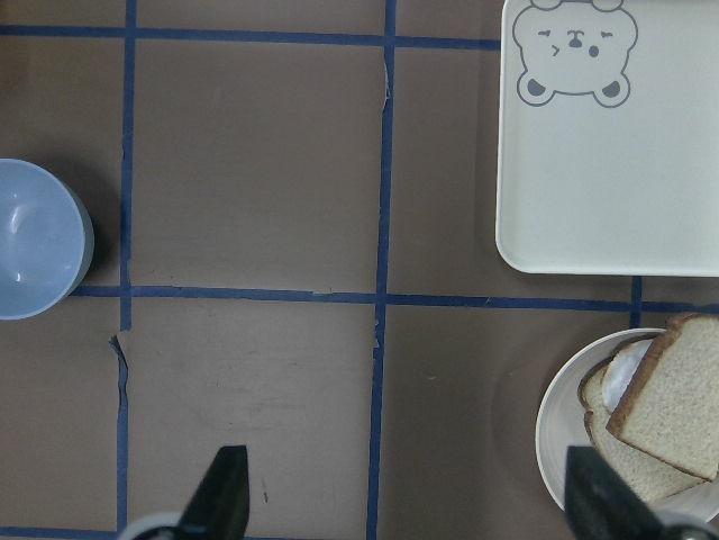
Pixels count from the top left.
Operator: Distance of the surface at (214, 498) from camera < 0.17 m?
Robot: yes
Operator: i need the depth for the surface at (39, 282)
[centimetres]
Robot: approx. 47.8 cm
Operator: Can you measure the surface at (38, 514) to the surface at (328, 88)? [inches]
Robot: approx. 19.4 in
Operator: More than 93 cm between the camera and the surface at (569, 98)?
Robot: no
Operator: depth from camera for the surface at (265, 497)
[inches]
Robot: approx. 19.6 in
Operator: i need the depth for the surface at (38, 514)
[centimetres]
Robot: approx. 49.6 cm
